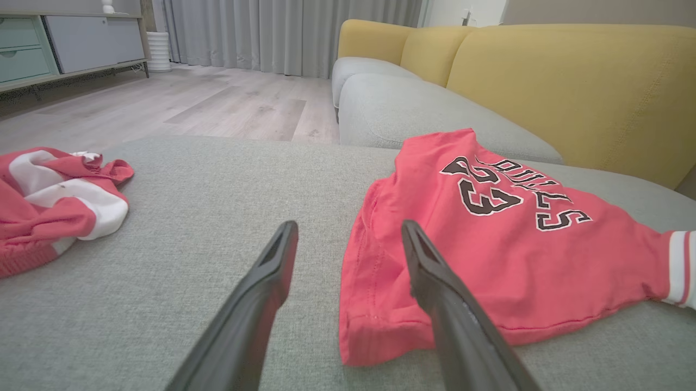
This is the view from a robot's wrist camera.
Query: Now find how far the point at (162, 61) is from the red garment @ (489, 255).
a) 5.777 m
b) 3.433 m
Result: b) 3.433 m
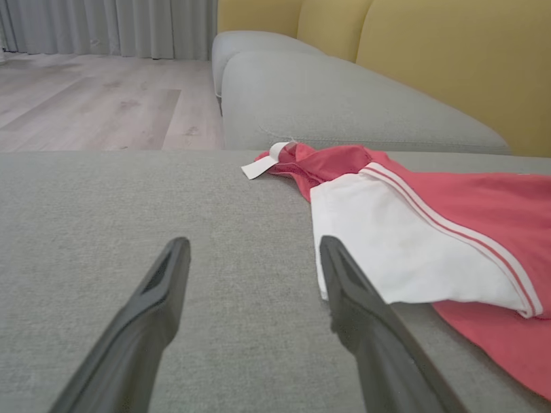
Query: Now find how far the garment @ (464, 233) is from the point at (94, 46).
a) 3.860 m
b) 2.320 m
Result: a) 3.860 m
